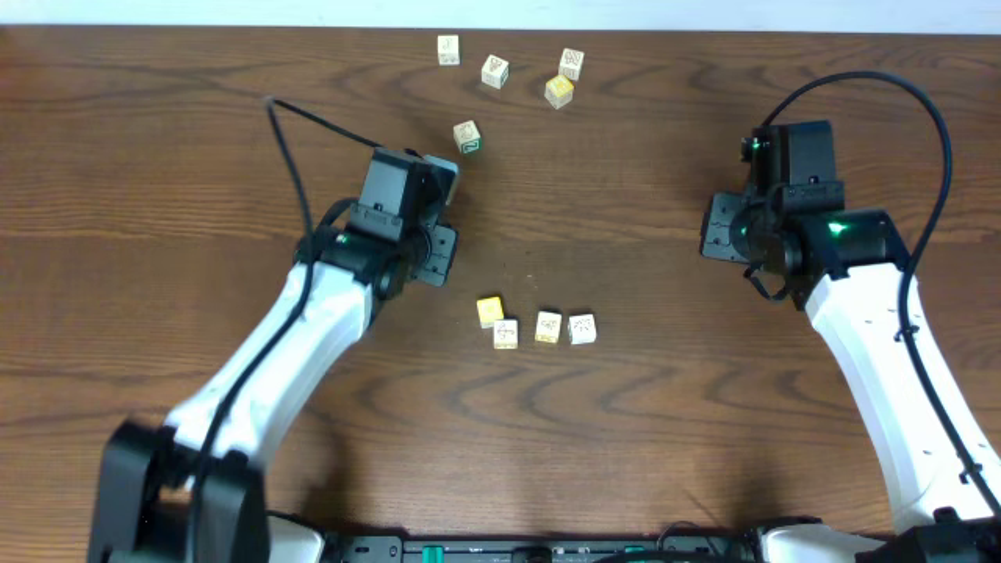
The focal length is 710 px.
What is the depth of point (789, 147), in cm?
56.8
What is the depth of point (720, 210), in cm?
69.8
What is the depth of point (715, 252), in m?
0.70
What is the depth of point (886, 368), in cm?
46.4
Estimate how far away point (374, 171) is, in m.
0.63
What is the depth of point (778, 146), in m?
0.59
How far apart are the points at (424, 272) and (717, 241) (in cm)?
30.2
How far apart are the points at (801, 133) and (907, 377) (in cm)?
21.0
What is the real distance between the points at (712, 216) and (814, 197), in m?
0.13
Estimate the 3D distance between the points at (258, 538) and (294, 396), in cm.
9.5
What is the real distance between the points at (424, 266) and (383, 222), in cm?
13.7
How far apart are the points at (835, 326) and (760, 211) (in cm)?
17.2
